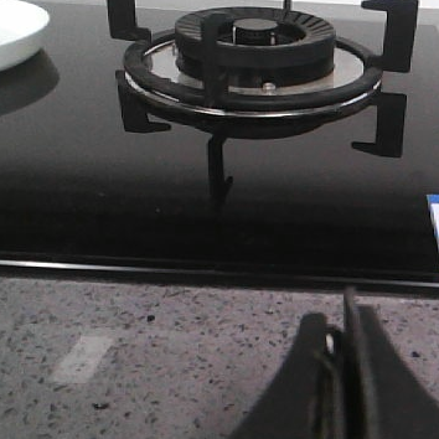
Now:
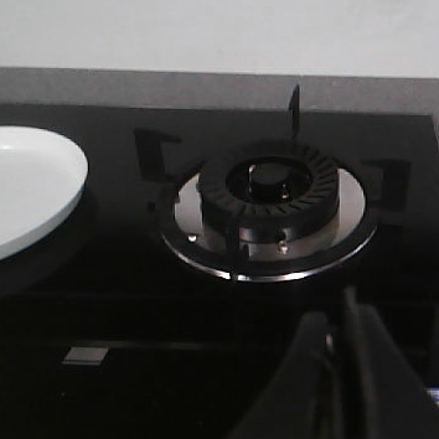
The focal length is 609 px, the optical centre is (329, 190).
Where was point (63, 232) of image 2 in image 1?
[14, 76]
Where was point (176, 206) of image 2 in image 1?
[148, 57]
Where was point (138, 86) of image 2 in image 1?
out of view
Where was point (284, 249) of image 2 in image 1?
[270, 91]
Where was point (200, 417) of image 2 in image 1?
[156, 207]
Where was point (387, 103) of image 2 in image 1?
hidden
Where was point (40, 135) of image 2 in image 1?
[2, 3]
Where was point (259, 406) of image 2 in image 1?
on the gripper
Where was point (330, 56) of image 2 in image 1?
out of view
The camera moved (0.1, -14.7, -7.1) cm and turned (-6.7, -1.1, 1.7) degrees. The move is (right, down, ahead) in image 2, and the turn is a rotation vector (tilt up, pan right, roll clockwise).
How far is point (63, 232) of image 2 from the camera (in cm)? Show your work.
In image 1: (14, 76)
Lens distortion: small
Corrected for the turn = (14, 76) rotated by (6.7, 1.1, -1.7) degrees = (16, 11)
Shift in y = 11 - 232 = -221 px
Pixels from centre = 11 - 190 = -179 px
Depth = (focal length * move down - pixels from centre * move ahead) / shift = (609 * (-14.7) - (-179) * (-7.1)) / (-221) = (-8952.3 - 1270.9) / (-221) = -10223.2 / (-221) = 46.3 cm
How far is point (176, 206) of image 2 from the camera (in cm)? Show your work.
In image 1: (148, 57)
Lens distortion: small
Corrected for the turn = (148, 57) rotated by (6.7, 1.1, -1.7) degrees = (150, -13)
Shift in y = -13 - 206 = -219 px
Pixels from centre = -13 - 190 = -203 px
Depth = (focal length * move down - pixels from centre * move ahead) / shift = (609 * (-14.7) - (-203) * (-7.1)) / (-219) = (-8952.3 - 1441.3) / (-219) = -10393.6 / (-219) = 47.5 cm
